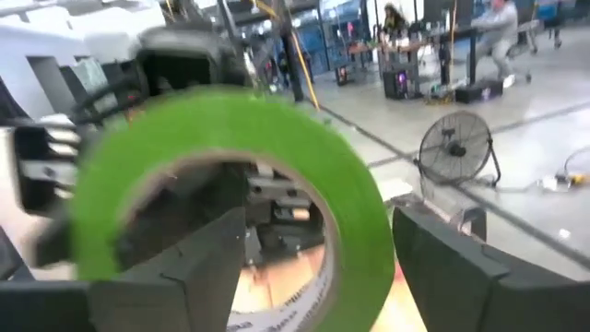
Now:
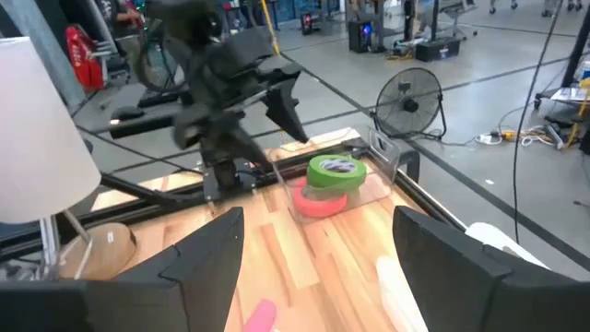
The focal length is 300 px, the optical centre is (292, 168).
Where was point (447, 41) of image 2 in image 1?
[489, 84]
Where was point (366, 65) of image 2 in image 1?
[404, 112]
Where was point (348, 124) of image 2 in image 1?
[390, 172]
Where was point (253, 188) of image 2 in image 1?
[298, 251]
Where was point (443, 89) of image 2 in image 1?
[492, 133]
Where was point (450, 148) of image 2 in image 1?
[508, 194]
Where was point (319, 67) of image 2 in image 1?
[356, 116]
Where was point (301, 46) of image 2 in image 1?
[338, 97]
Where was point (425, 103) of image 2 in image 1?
[473, 148]
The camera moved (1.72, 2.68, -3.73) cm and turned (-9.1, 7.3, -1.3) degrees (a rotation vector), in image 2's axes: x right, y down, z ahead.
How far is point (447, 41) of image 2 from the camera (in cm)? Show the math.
In image 1: (489, 84)
Lens distortion: small
Without the rotation = (489, 84) rotated by (9.1, -7.3, 1.3) degrees = (450, 42)
Shift in x = 450 - 447 = 3 px, too small to triangulate
Depth: about 413.2 cm
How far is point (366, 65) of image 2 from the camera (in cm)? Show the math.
In image 1: (404, 112)
Lens distortion: small
Without the rotation = (404, 112) rotated by (9.1, -7.3, 1.3) degrees = (368, 66)
Shift in x = 368 - 366 = 2 px, too small to triangulate
Depth: about 442.8 cm
